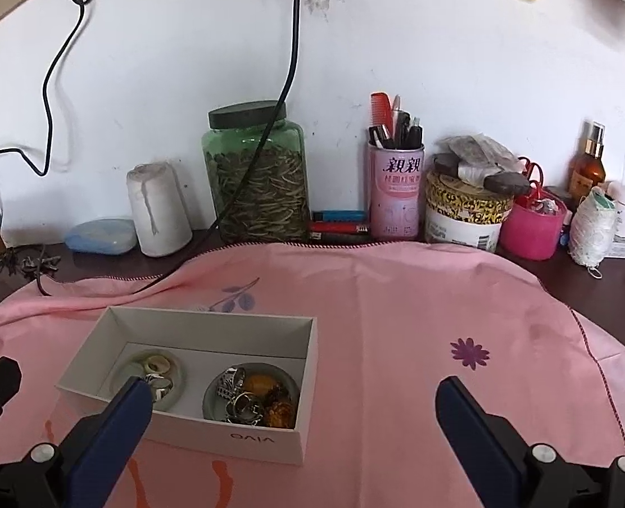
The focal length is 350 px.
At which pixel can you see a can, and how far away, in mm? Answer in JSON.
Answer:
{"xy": [396, 187], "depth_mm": 367}

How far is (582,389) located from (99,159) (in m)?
0.632

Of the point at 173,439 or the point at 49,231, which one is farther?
the point at 49,231

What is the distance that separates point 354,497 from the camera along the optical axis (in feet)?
0.550

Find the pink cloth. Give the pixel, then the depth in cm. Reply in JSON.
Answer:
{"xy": [409, 339], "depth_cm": 27.6}

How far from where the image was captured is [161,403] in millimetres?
223

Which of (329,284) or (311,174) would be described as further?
(311,174)

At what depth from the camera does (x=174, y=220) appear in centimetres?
41.6

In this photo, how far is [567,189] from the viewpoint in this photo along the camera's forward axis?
0.400 meters

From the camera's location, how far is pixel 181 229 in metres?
0.429

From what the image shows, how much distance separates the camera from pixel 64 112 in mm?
382

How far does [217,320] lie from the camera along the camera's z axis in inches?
9.96

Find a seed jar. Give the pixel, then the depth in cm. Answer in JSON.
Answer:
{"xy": [256, 173], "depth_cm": 34.2}

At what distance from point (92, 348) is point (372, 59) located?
1.339 feet

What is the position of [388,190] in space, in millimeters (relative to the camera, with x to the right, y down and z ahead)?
(84, -71, 372)

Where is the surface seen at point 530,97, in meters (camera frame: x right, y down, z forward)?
(0.280, -0.206, 0.345)

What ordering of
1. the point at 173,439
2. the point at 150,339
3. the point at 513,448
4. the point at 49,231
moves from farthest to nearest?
1. the point at 49,231
2. the point at 150,339
3. the point at 173,439
4. the point at 513,448

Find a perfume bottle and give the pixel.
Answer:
(589, 164)

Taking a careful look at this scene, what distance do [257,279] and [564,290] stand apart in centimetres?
35.1

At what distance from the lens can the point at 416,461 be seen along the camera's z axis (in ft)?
0.603

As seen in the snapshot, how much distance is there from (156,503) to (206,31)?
1.515 feet
